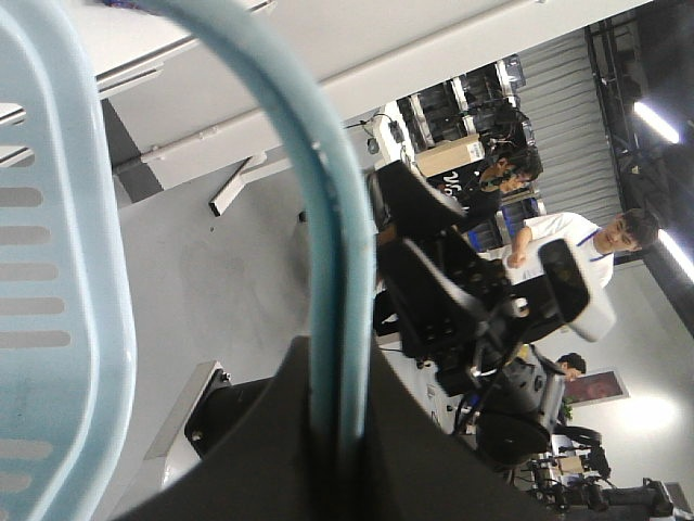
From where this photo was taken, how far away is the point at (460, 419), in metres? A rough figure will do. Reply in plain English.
The z-distance from the camera to the point at (460, 419) is 0.40 m.
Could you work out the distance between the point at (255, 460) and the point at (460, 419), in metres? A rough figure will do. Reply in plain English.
The 3D distance between the point at (255, 460) and the point at (460, 419) comes to 0.35 m.
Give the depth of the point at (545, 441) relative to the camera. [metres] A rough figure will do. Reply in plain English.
The distance between the lens and the point at (545, 441) is 0.42 m.
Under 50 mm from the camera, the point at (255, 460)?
No
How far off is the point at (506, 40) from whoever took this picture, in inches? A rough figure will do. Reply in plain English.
Looking through the camera, the point at (506, 40) is about 49 in away.
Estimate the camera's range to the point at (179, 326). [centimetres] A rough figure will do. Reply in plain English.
Relative to the camera, the point at (179, 326) sits at a depth of 163 cm.
